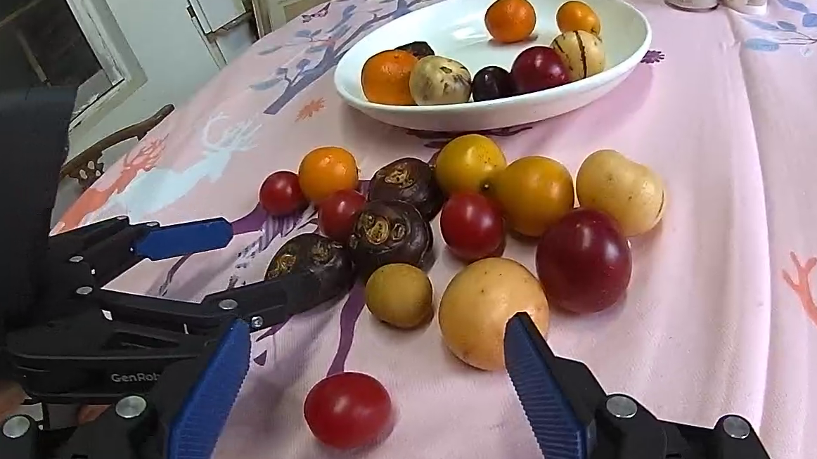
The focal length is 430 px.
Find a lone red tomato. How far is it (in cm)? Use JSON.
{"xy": [347, 408], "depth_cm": 14.1}
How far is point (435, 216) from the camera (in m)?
0.23
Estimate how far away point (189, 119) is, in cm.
47.8
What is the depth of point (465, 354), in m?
0.15
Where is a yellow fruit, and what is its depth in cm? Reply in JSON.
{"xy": [492, 313], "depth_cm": 14.6}
